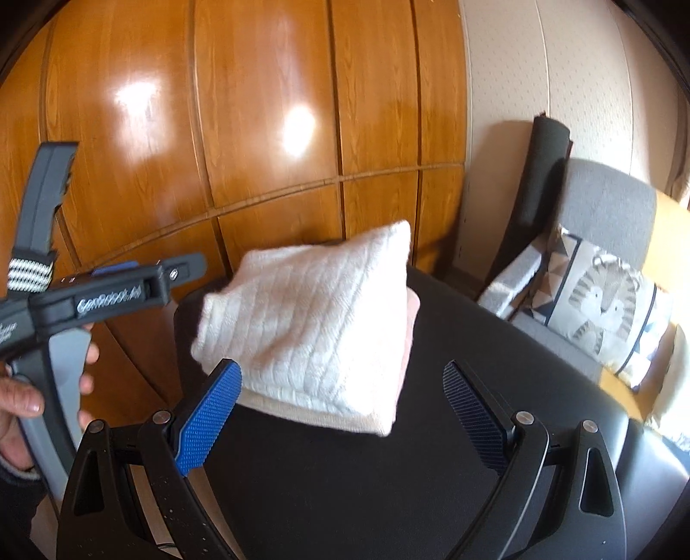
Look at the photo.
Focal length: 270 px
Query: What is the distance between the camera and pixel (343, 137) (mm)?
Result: About 681mm from the camera.
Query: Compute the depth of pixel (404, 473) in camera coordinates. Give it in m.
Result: I'd estimate 0.244m.
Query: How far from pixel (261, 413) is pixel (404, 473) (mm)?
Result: Best guess: 205mm.
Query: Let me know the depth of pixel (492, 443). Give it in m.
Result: I'd say 0.065m.
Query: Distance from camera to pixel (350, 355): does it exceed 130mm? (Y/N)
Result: Y
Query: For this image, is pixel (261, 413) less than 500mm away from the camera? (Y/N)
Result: Y
